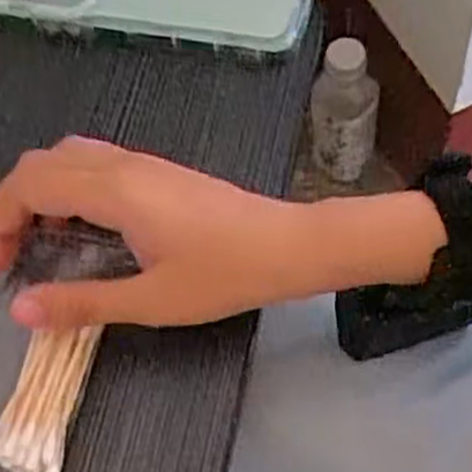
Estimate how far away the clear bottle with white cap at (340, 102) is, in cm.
88.6
